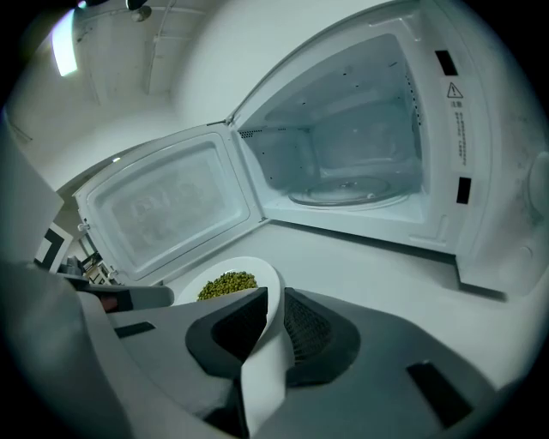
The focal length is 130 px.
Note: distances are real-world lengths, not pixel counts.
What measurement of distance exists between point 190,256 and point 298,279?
0.215 m

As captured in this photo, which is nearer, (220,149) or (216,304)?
(216,304)

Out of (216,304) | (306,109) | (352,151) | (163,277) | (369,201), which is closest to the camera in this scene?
(216,304)

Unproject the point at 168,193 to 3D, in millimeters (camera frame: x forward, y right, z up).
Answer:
(199, -197, 56)

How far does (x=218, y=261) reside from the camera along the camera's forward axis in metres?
0.237

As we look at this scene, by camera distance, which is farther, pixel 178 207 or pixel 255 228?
pixel 255 228

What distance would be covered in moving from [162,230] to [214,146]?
0.627 ft

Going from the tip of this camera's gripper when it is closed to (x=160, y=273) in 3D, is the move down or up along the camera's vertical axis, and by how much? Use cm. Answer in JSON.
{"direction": "down", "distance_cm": 4.8}

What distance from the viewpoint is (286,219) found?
9.98 inches

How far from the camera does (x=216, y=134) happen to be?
0.214 metres

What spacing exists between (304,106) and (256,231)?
12.24 inches

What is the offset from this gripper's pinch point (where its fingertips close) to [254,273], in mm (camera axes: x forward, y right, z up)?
(44, -17, -7)

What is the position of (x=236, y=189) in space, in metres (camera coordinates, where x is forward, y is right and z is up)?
(0.262, -0.080, 0.072)

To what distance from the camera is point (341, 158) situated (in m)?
0.347

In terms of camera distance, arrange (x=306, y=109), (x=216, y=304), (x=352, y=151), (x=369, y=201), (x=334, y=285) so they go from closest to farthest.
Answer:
1. (x=216, y=304)
2. (x=334, y=285)
3. (x=369, y=201)
4. (x=306, y=109)
5. (x=352, y=151)

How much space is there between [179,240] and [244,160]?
0.212 m

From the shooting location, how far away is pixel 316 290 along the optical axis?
12.7 cm

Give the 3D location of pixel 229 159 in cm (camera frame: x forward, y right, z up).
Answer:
(24.1, -9.2, 13.1)

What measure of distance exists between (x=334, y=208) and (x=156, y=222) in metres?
0.307

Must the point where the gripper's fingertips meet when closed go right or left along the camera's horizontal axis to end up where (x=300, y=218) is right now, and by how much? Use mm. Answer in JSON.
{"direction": "right", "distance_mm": 52}

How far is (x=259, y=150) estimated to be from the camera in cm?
27.8

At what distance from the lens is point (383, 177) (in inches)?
9.20

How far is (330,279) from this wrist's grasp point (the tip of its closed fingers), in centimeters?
7.4

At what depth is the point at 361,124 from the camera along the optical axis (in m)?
0.252

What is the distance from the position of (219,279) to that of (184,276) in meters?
0.133

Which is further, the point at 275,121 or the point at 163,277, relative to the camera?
the point at 275,121

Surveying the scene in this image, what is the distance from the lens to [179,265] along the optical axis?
8.73 inches
